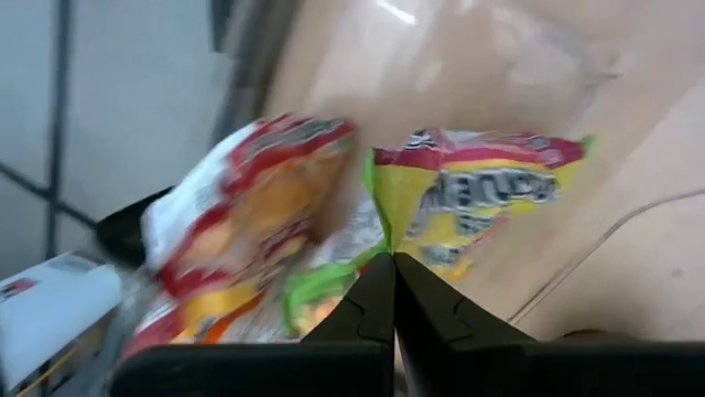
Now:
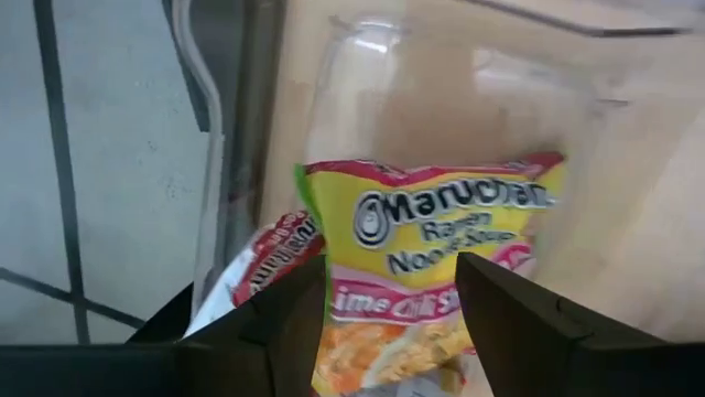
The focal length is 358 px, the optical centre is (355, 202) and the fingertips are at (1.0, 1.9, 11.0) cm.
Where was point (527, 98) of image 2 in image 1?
[533, 59]
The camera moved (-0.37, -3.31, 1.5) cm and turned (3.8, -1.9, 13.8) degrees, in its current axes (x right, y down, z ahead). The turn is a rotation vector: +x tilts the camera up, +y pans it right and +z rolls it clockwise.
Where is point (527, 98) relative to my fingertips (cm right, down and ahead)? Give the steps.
Same point in image 1: (533, 59)
Lens distortion: small
Corrected for the turn = (533, 59) rotated by (-3.8, 1.9, -13.8) degrees = (507, 45)
Disparity in y = 45 - 98 = -53 px
Pixels from centre = 45 - 202 = -157 px
Depth = (focal length * move down - pixels from centre * move ahead) / disparity = (358 * (-3.31) - (-157) * 1.5) / (-53) = (-1184.98 - (-235.5)) / (-53) = -949.48 / (-53) = 17.9 cm
Right of the camera = (x - centre x) * depth / focal length = (527 - 355) * 17.9 / 358 = 8.6 cm
Down from the camera = (y - centre y) * depth / focal length = (98 - 202) * 17.9 / 358 = -5.2 cm
From the fingertips = (right, down, depth) - fingertips = (8.6, -5.2, 17.9) - (1.0, 1.9, 11.0) = (7.6, -7.1, 6.9) cm
Between the fingers? no
